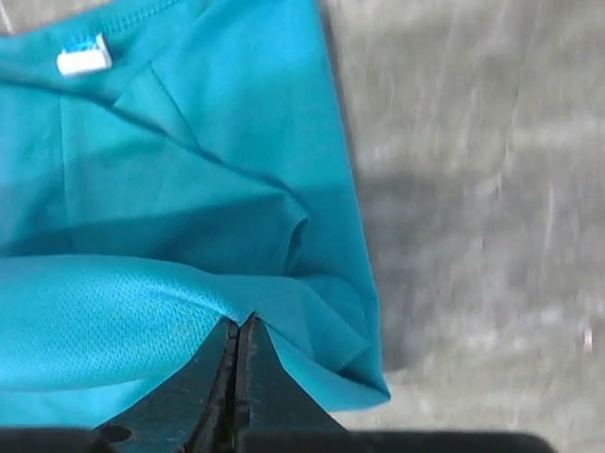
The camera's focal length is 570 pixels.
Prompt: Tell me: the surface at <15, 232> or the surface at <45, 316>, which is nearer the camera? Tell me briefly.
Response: The nearer one is the surface at <45, 316>.

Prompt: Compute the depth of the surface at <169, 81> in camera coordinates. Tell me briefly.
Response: About 27.4 cm.

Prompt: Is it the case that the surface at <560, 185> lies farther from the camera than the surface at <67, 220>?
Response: no

